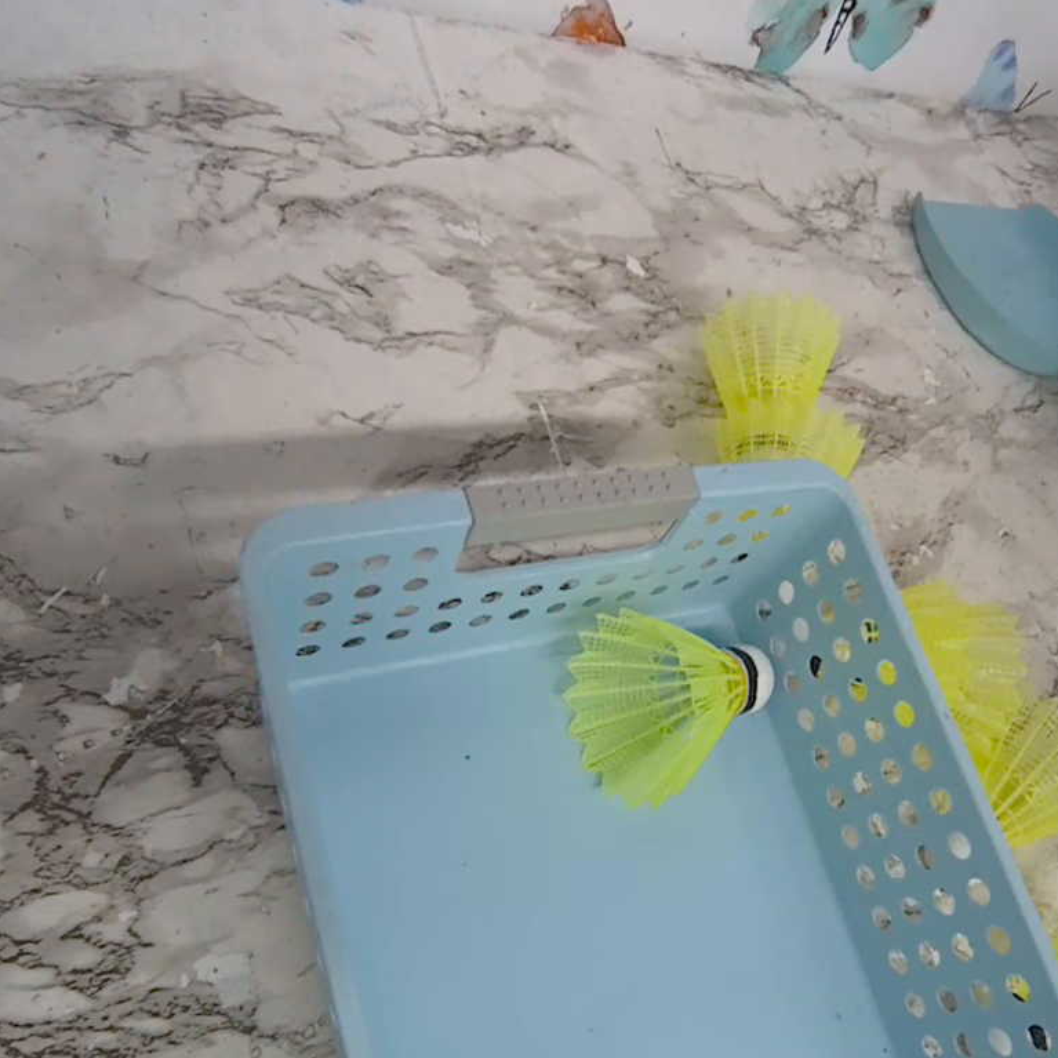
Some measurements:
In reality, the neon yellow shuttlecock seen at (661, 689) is 6.4 centimetres wide.
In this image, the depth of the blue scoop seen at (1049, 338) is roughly 55.2 centimetres.
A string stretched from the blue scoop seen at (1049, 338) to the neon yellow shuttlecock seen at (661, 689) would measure 37.8 centimetres.
